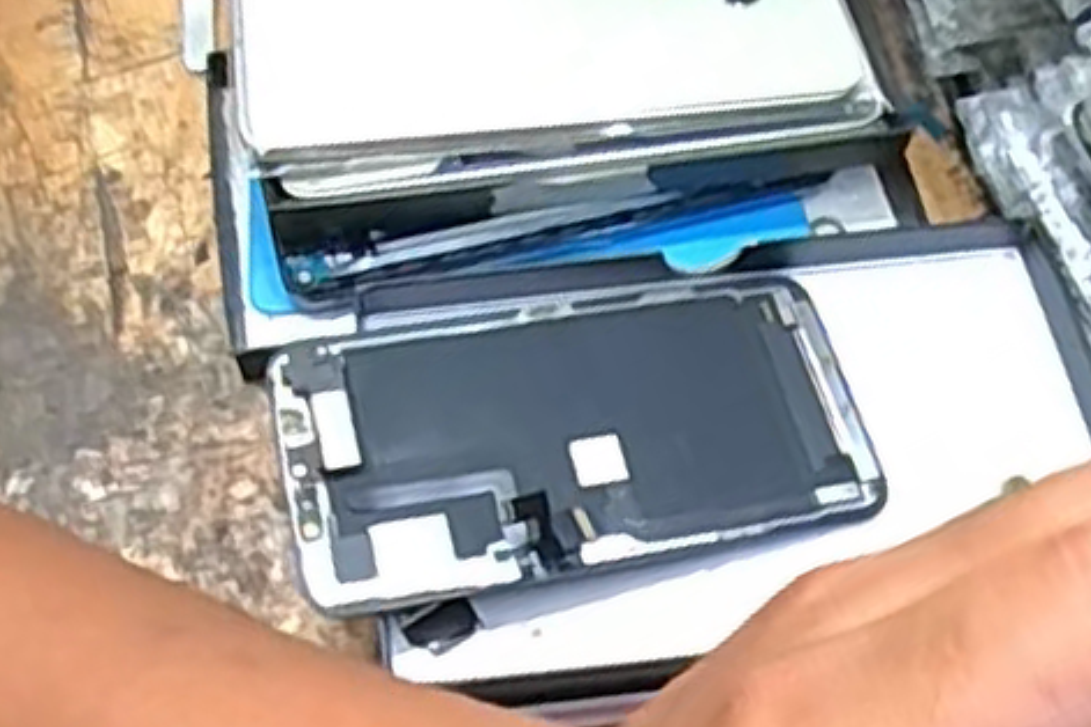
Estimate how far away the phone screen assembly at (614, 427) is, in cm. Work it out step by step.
Edges: (286, 491), (846, 379)
Real size ≈ 13.4 cm
Size in the image = √((846 - 286)² + (491 - 379)²) = 571 px
Focal length ≈ 1430 px
Depth = focal length × real size / size in the image = 1430 × 13.4 / 571 = 33.6 cm
